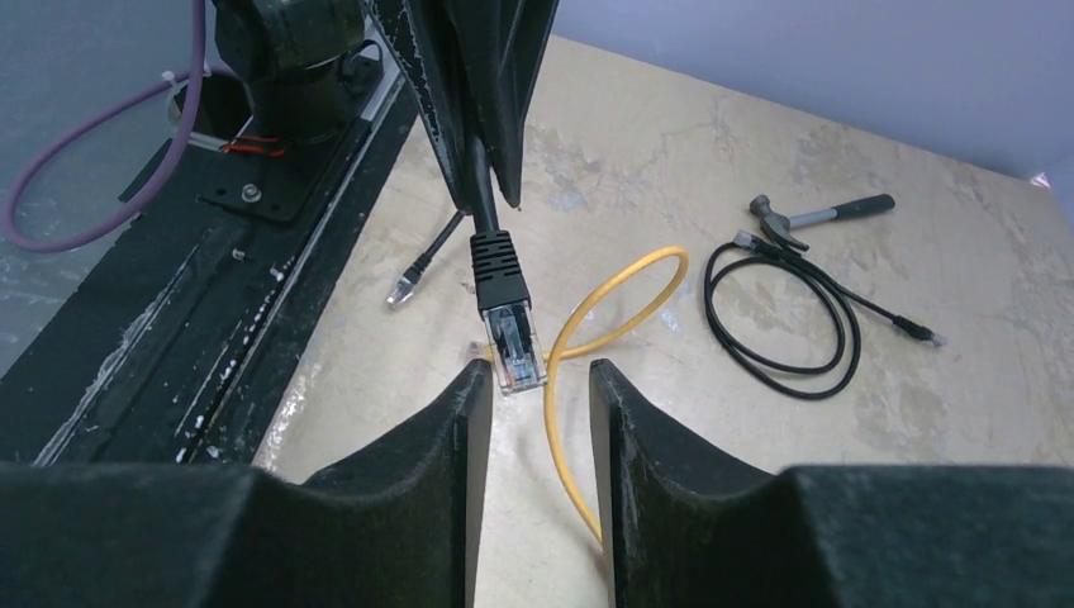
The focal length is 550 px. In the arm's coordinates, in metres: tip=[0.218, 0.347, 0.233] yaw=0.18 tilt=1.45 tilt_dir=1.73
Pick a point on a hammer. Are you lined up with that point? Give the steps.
Hammer: at (777, 224)
Where the gripper would land, going straight down: (540, 408)
Error right in the picture ≈ 0.249 m
Error up in the picture ≈ 0.289 m
Picture right, in the arm's axes = (cos(yaw), sin(yaw)) = (cos(0.18), sin(0.18)) = (0.984, 0.179)
Picture up, in the arm's axes = (-sin(yaw), cos(yaw)) = (-0.179, 0.984)
Move = error right · picture right + error up · picture up = 0.249 · (0.984, 0.179) + 0.289 · (-0.179, 0.984) = (0.193, 0.329) m
Target = tip + move = (0.218, 0.347) + (0.193, 0.329) = (0.411, 0.676) m
Distance to move = √(0.193² + 0.329²) = 0.381 m
Lined up (within 0.02 m)? 0.381 ≥ 0.02, so no
